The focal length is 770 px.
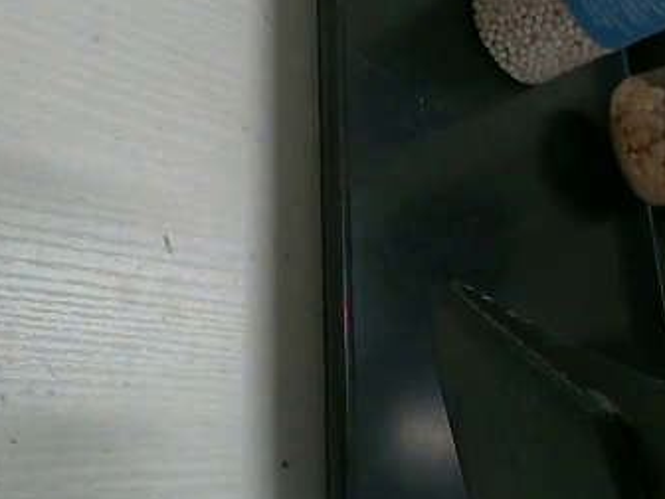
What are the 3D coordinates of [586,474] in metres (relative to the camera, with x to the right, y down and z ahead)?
(0.027, 0.024, 0.090)

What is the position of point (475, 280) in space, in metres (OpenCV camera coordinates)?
(0.053, 0.011, 0.304)

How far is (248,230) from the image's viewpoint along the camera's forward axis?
24.0cm

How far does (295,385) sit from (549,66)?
18.8 centimetres

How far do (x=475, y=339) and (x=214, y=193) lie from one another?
126 mm

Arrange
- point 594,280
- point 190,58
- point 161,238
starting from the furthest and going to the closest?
point 594,280
point 190,58
point 161,238

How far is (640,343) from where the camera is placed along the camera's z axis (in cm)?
36.9

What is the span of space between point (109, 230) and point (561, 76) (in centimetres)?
25.4

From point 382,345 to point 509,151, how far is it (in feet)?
0.395

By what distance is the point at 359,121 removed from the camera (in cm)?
28.3

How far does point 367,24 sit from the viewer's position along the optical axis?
0.299 meters

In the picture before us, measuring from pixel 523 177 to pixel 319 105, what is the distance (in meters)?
0.123

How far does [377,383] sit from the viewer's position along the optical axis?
25.9 centimetres

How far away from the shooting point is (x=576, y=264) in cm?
35.1

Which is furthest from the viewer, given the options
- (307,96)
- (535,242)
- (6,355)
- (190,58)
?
(535,242)

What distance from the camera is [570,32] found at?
32.1 cm

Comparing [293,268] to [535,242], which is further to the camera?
[535,242]

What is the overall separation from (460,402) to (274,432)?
10.5 centimetres

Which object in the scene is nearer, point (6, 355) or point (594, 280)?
point (6, 355)

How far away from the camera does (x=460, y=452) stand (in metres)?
0.138

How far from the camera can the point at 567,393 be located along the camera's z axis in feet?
0.311

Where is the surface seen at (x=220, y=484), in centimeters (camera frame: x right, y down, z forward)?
(-3.1, 6.5, 21.4)

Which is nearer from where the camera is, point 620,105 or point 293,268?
point 293,268
